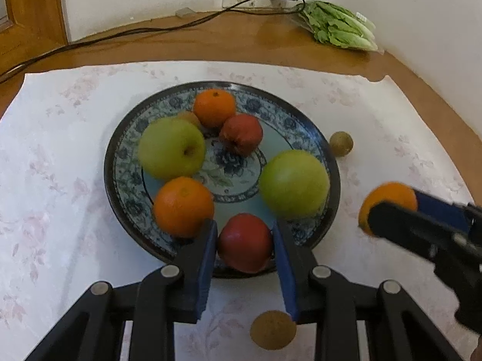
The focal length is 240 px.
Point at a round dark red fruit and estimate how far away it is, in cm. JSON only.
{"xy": [244, 240], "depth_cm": 10.7}
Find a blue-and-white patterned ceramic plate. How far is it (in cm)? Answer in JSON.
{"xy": [232, 176], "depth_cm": 17.4}
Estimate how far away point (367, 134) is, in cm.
24.6
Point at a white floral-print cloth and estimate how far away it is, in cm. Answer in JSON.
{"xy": [59, 209], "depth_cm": 13.2}
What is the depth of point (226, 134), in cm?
16.8
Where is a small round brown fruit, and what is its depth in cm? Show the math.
Position in the image: (341, 142)
Endpoints: (336, 131), (346, 154)
Apparent span = √((346 - 336)² + (154 - 131)²) = 25 px
Physical span ≈ 2.3 cm
Distance from the camera = focal length × physical span / apparent span = 240 × 2.3 / 25 = 22.1 cm
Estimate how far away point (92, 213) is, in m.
0.14
